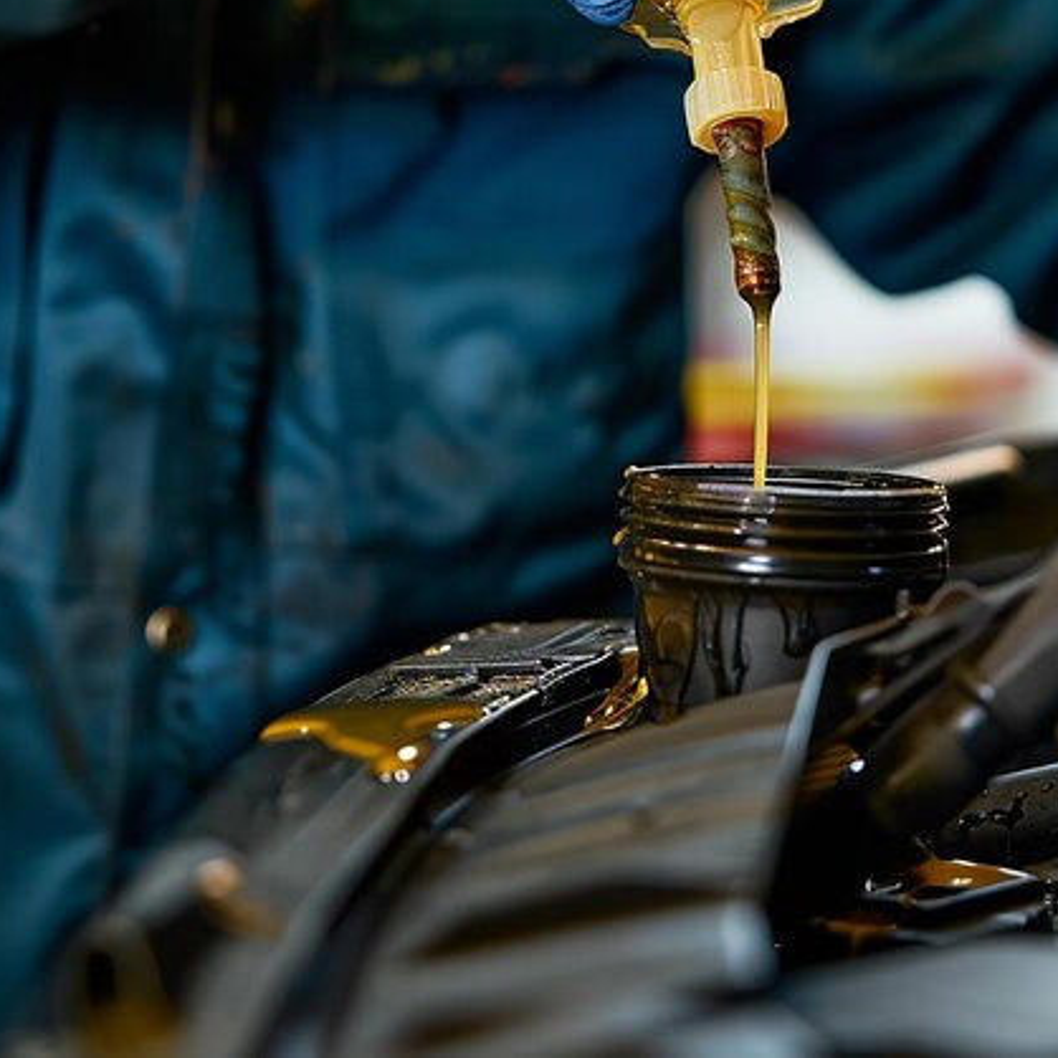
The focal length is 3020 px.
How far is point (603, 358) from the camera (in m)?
1.196
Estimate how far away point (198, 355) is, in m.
1.109
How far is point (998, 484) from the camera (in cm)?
104.4
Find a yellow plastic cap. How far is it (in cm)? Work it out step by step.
Pixel: (735, 102)
Endpoints: (684, 107), (785, 97)
Apparent size = √((785 - 684)² + (107 - 97)²) = 101 px
Real size ≈ 2.9 cm
Distance = focal length × real size / apparent size = 3020 × 2.9 / 101 = 86.7 cm
